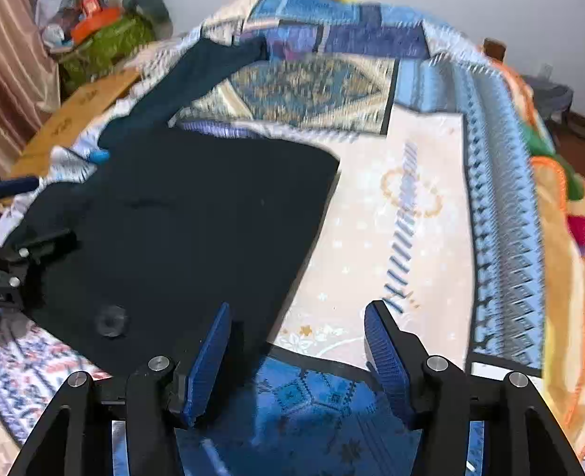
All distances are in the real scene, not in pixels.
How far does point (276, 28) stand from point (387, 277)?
587 millimetres

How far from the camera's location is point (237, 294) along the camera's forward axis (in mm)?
156

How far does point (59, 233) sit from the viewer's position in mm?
159

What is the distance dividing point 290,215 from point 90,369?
154mm

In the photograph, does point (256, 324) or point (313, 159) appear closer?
point (256, 324)

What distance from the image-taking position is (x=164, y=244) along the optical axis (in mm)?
176

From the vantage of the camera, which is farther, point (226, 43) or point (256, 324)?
point (226, 43)

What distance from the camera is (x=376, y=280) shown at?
0.166 metres

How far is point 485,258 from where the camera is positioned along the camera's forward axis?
7.70 inches

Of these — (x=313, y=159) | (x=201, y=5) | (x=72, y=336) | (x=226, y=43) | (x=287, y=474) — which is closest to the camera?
(x=287, y=474)

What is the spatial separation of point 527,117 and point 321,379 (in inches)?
15.24

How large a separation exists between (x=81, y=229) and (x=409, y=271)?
24.3 centimetres

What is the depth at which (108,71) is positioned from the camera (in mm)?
1116

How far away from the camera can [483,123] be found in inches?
10.67

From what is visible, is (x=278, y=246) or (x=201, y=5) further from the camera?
(x=201, y=5)

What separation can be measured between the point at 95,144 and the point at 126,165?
0.996 feet

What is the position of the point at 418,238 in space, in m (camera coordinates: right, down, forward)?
(0.086, 0.000, 0.186)

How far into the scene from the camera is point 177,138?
244mm

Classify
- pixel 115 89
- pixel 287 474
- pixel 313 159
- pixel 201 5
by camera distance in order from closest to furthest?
pixel 287 474, pixel 313 159, pixel 115 89, pixel 201 5

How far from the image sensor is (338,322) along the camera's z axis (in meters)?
0.150

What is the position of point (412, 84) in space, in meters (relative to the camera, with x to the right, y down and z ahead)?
(0.155, -0.199, 0.316)

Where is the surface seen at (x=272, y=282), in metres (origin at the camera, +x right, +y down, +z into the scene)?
(-0.011, 0.025, 0.160)

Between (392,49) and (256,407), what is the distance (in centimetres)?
50.5
